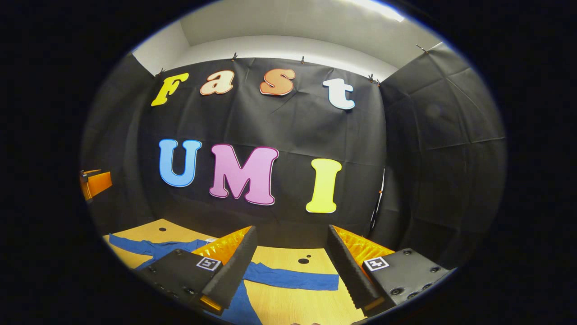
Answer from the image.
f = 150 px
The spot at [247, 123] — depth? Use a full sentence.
Measured from the camera, the spot at [247, 123] is 68.5 centimeters away.
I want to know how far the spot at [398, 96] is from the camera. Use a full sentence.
The picture puts the spot at [398, 96] at a depth of 61.9 centimeters.
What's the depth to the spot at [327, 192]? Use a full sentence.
Measured from the camera, the spot at [327, 192] is 71.4 centimeters away.
